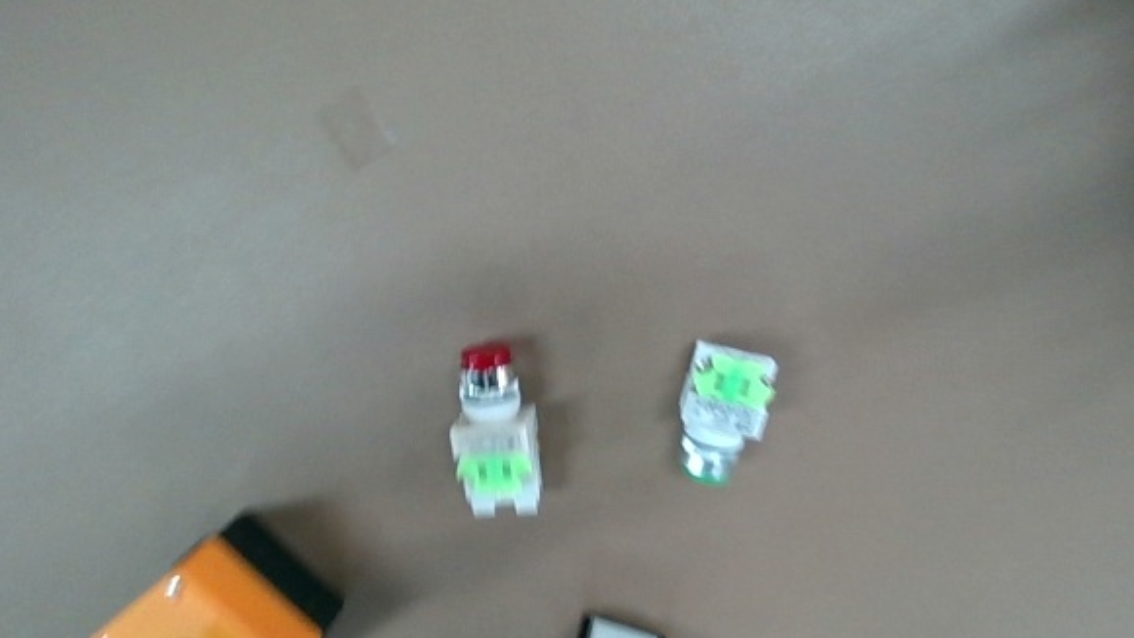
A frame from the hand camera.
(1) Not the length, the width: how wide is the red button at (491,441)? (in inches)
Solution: 1.6 inches
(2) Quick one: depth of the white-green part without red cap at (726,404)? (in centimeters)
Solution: 34.6 centimeters
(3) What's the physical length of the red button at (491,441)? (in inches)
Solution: 3.2 inches
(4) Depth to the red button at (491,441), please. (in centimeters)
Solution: 35.7 centimeters
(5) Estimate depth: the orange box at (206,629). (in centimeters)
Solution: 35.4 centimeters
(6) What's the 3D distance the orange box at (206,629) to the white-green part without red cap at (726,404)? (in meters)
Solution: 0.266 meters
